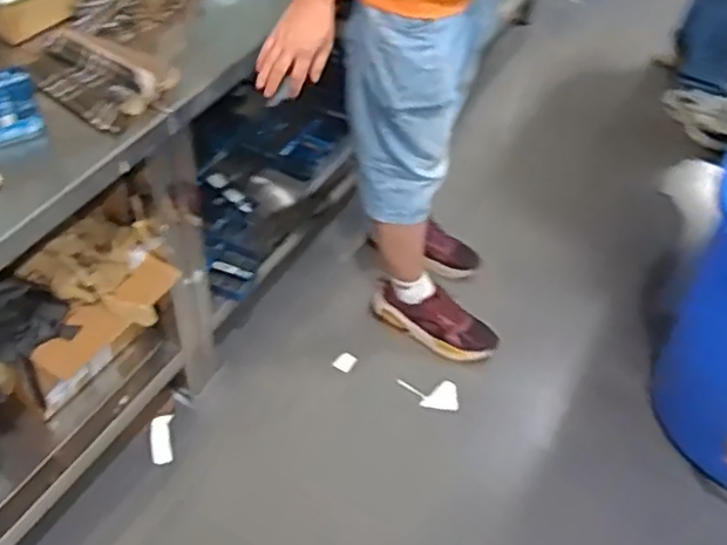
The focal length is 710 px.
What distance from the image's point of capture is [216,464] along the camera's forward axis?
5.222 ft

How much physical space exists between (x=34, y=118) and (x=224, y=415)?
33.19 inches

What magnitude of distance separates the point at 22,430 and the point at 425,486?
854 mm

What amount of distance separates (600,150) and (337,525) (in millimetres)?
1487

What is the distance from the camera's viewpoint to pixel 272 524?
5.153ft

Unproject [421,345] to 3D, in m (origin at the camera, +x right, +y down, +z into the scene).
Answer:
(0.120, 0.168, 1.793)

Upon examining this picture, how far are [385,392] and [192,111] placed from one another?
84.3 cm

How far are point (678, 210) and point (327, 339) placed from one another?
1.104 meters

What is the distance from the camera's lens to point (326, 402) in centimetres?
171.7

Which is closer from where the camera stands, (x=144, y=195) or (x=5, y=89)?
(x=5, y=89)

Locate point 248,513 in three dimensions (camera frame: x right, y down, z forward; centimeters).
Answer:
(-25.8, 51.7, 156.5)

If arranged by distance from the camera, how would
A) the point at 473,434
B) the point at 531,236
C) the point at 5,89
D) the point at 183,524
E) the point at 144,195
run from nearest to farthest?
1. the point at 5,89
2. the point at 144,195
3. the point at 183,524
4. the point at 473,434
5. the point at 531,236

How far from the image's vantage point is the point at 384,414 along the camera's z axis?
1.714 m

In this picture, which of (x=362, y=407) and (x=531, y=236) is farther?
(x=531, y=236)

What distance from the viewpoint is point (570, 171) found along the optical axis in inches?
94.58

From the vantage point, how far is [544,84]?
8.855ft

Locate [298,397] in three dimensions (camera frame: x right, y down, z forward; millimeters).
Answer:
(-163, 291, 1706)

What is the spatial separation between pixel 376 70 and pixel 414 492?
0.892m

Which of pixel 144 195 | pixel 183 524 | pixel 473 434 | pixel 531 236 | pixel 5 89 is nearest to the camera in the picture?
pixel 5 89

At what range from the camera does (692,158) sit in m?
2.350

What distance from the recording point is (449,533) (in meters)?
1.580

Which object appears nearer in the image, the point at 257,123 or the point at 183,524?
the point at 183,524

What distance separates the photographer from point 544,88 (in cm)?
269.4
